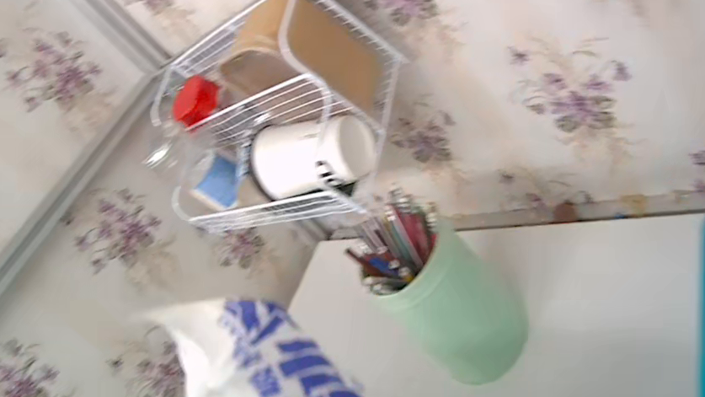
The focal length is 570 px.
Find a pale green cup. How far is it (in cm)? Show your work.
Pixel: (461, 312)
Opposite edges: (425, 350), (497, 273)
Apparent span = √((497 − 425)² + (350 − 273)²) = 105 px
True span ≈ 10.3 cm
Depth = focal length × true span / apparent span = 570 × 10.3 / 105 = 55.9 cm
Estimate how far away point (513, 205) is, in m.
0.748
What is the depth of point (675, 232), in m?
0.556
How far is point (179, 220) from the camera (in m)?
0.895
